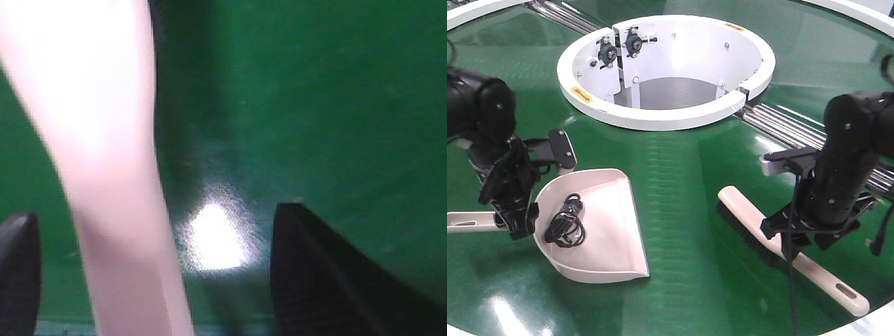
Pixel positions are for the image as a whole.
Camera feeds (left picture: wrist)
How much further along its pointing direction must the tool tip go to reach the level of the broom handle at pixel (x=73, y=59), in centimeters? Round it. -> Approximately 1 cm.
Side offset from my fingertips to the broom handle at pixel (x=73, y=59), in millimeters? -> 16 mm to the left, more or less.
